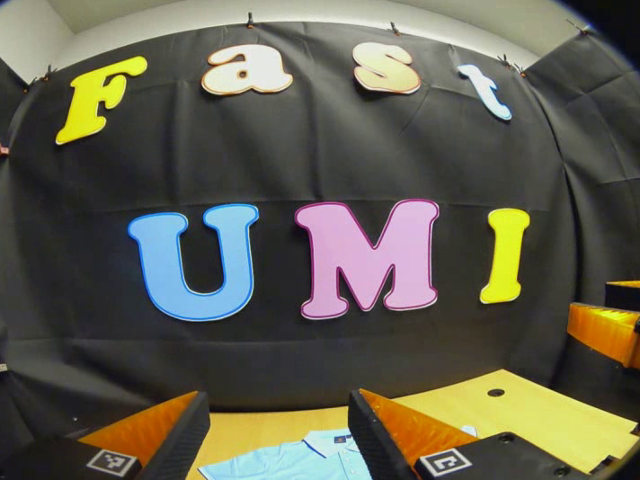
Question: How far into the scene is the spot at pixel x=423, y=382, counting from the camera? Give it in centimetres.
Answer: 68.8 cm

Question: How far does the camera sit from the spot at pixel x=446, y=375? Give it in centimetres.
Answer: 70.0 cm

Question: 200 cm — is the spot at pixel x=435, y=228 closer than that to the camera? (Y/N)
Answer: Y

